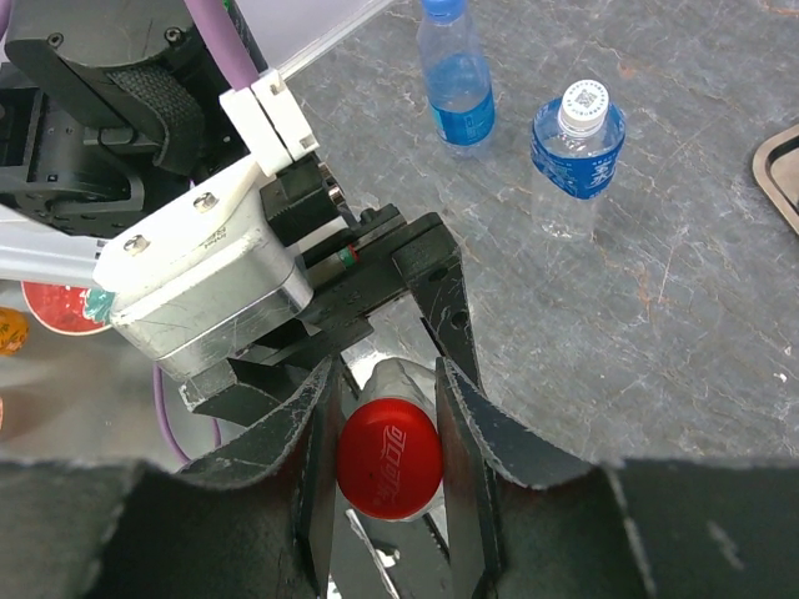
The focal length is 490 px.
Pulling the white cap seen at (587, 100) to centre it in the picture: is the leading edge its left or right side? Left
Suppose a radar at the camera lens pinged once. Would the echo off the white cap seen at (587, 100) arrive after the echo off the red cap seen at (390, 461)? Yes
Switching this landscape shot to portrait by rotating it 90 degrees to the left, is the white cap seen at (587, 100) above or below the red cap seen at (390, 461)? Above
